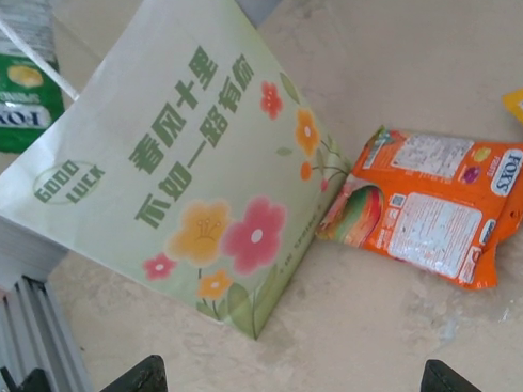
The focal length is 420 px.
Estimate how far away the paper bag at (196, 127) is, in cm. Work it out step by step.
Real span ≈ 19.2 cm
Endpoints: (116, 270), (252, 28)
Span in pixels = √((252 - 116)² + (270 - 28)²) = 278 px
Depth = focal length × real span / span in pixels = 420 × 19.2 / 278 = 29.0 cm
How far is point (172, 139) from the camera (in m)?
0.265
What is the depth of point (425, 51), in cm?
47.4
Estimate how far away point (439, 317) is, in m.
0.334
